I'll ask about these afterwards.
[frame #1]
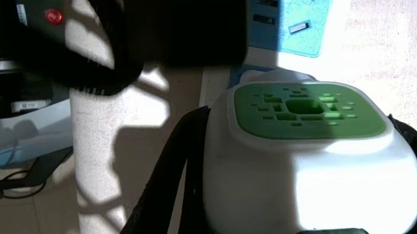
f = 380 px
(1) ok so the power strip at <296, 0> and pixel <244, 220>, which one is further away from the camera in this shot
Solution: The power strip at <296, 0>, it's more distant.
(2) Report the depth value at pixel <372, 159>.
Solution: I'd estimate 7.9 cm.
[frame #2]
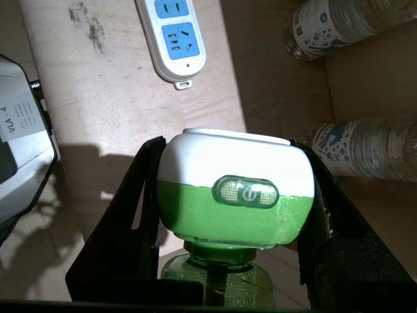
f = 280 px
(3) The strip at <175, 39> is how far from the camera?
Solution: Looks like 28.1 cm.
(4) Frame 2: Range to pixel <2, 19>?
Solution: 80.4 cm.
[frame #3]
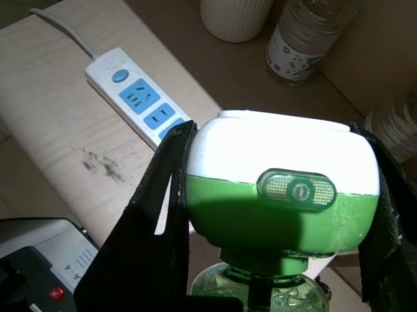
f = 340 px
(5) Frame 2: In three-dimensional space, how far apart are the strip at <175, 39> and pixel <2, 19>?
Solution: My estimate is 82.3 cm.
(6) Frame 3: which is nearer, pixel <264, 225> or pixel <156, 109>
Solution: Should be pixel <264, 225>.
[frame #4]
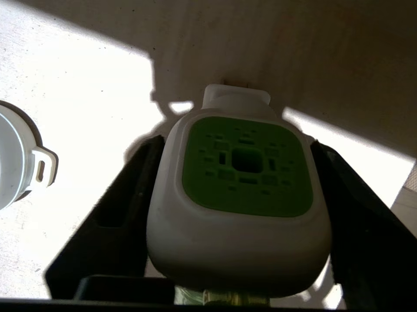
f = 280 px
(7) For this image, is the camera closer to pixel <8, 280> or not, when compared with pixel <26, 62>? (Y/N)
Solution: N.
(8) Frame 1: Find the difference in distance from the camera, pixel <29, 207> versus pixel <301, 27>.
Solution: 85.5 cm, approximately.
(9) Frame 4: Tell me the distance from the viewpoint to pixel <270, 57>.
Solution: Roughly 13.3 cm from the viewpoint.
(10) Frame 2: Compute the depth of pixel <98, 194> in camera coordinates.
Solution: Approximately 27.3 cm.
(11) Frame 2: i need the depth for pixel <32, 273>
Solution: Estimated at 89.5 cm.
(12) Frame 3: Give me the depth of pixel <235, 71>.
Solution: 45.7 cm, roughly.
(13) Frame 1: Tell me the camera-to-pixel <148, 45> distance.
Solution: 18.8 cm, roughly.
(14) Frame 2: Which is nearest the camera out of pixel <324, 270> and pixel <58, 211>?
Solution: I'd say pixel <324, 270>.
